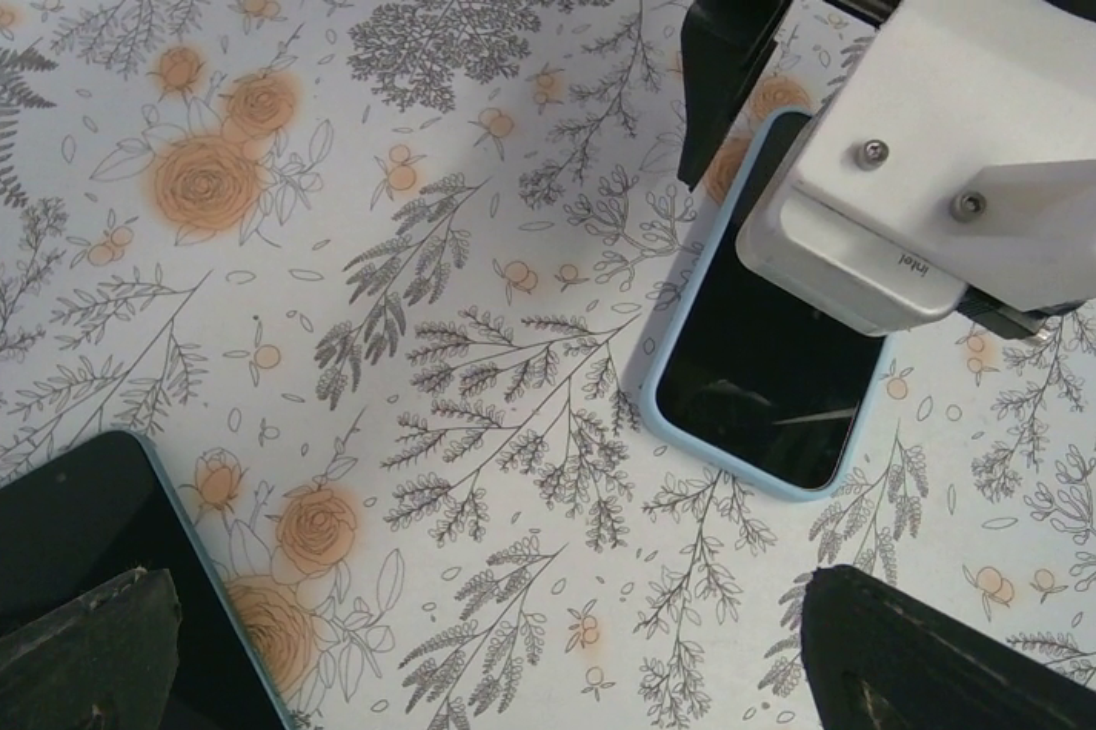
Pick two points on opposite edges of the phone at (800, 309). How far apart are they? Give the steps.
Real span ≈ 7.5 cm
Edges: (699, 264), (884, 346)
Span in pixels = √((884 − 699)² + (346 − 264)²) = 202 px
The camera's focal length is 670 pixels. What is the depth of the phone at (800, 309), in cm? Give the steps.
Distance = focal length × real span ÷ span in pixels = 670 × 7.5 ÷ 202 = 24.9 cm
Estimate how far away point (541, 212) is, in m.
0.266
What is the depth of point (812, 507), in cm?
23.9
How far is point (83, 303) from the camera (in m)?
0.247
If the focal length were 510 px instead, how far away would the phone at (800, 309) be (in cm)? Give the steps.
Distance = focal length × real span ÷ span in pixels = 510 × 7.5 ÷ 202 = 18.9 cm
